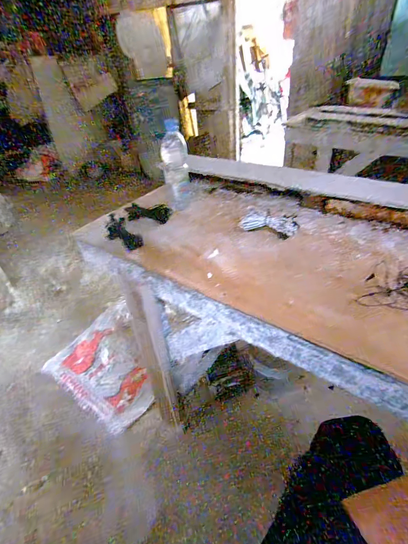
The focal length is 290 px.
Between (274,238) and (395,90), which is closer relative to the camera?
(274,238)

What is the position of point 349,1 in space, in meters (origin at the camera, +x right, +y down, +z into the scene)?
(0.894, -1.666, 1.799)

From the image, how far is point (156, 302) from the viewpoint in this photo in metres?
0.74

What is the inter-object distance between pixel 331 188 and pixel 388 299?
0.46m

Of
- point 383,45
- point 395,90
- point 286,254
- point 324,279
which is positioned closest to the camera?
point 324,279

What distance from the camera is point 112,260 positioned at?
2.507 ft

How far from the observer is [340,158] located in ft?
4.92

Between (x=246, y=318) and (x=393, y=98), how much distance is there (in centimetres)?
143.6

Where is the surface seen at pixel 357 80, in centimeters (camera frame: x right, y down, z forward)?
(78.7, -97.8, 149.4)

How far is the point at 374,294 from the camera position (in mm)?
556

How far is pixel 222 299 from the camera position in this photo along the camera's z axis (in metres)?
0.59

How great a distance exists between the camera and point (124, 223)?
774mm

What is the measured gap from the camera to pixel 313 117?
5.099 ft

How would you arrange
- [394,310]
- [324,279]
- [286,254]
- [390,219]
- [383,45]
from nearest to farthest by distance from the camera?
[394,310], [324,279], [286,254], [390,219], [383,45]

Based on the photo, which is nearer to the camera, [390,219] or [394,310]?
[394,310]

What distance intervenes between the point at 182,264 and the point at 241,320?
0.622ft

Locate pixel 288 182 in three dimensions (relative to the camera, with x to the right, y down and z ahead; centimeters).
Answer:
(28.5, -30.3, 98.5)

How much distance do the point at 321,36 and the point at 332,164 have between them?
1.15 meters

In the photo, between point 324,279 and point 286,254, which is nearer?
point 324,279

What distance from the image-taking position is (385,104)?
4.586ft

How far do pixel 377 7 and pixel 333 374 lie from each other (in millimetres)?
2413

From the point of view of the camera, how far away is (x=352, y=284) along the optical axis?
0.58 m

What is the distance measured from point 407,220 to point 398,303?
0.945ft
